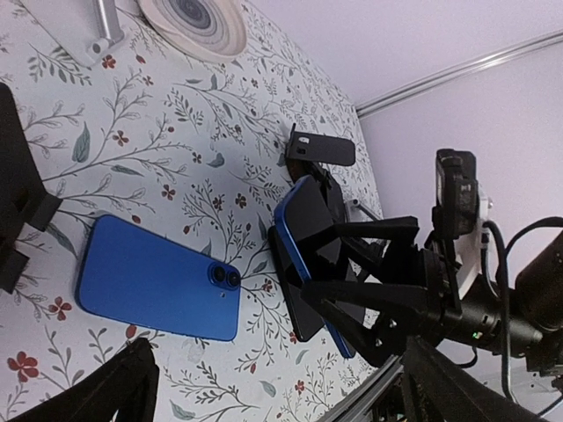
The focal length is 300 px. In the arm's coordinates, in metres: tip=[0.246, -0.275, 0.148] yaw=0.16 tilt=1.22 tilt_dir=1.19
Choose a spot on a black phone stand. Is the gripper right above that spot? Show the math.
Black phone stand: at (26, 202)
Spot straight below the gripper: (111, 342)
Offset right in the picture ~ -0.081 m
Offset up in the picture ~ 0.067 m
Picture right, in the arm's axes = (cos(yaw), sin(yaw)) = (cos(0.16), sin(0.16)) = (0.987, 0.159)
Picture up, in the arm's axes = (-sin(yaw), cos(yaw)) = (-0.159, 0.987)
Move = offset right * picture right + offset up * picture up = -0.081 * (0.987, 0.159) + 0.067 * (-0.159, 0.987) = (-0.091, 0.053) m
Target = tip + move = (0.246, -0.275) + (-0.091, 0.053) = (0.155, -0.222) m
Distance to move = sqrt((-0.091)**2 + 0.053**2) = 0.105 m
Lined up (within 0.02 m)? 0.105 >= 0.02, so no
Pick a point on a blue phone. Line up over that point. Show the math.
Blue phone: at (142, 279)
Spot straight below the gripper: (111, 342)
Offset right in the picture ~ 0.014 m
Offset up in the picture ~ 0.048 m
Picture right, in the arm's axes = (cos(yaw), sin(yaw)) = (cos(0.16), sin(0.16)) = (0.987, 0.159)
Picture up, in the arm's axes = (-sin(yaw), cos(yaw)) = (-0.159, 0.987)
Move = offset right * picture right + offset up * picture up = 0.014 * (0.987, 0.159) + 0.048 * (-0.159, 0.987) = (0.006, 0.050) m
Target = tip + move = (0.246, -0.275) + (0.006, 0.050) = (0.252, -0.225) m
Distance to move = sqrt(0.006**2 + 0.050**2) = 0.050 m
Lined up already (within 0.02 m)? 0.050 >= 0.02, so no
